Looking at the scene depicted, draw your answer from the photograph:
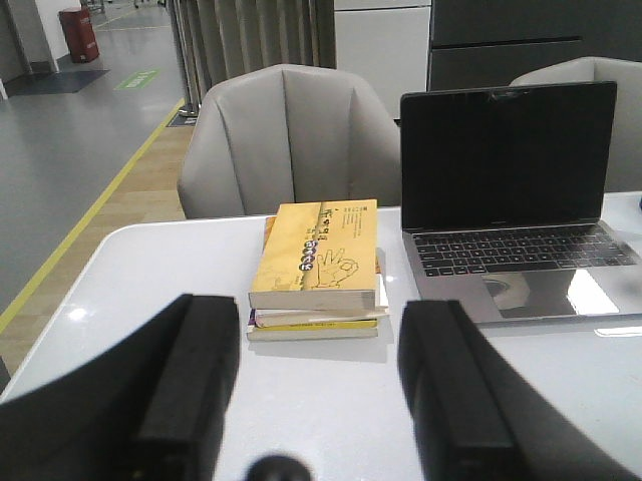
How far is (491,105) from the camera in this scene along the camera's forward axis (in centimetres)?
68.9

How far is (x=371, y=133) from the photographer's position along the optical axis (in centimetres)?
101.7

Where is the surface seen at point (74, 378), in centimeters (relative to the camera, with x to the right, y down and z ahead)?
(-3.6, 2.4, 7.3)

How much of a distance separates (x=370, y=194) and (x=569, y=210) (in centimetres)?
40.8

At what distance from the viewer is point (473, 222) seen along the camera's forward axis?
2.460ft

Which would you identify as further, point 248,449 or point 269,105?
point 269,105

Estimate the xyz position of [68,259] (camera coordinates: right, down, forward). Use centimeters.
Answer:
(-109.9, 17.8, 215.2)

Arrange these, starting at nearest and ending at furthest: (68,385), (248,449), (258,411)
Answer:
(68,385)
(248,449)
(258,411)

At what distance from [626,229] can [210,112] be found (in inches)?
30.57

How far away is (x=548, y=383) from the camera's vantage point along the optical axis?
0.505 meters

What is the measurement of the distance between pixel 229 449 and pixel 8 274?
2.028 m

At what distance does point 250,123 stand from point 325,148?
0.169 m

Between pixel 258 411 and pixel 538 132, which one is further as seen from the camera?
pixel 538 132

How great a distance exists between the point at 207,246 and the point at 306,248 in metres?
0.210

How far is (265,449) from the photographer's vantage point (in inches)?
18.06

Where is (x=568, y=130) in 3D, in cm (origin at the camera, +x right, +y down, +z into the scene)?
(34.9, -12.4, 70.3)

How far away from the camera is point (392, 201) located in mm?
1018

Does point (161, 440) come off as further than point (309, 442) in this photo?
No

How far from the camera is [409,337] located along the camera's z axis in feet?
0.331

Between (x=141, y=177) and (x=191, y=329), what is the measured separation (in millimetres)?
2940

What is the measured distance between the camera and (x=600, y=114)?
0.696 metres

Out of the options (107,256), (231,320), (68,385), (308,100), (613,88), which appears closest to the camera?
(68,385)

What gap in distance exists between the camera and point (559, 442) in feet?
0.219
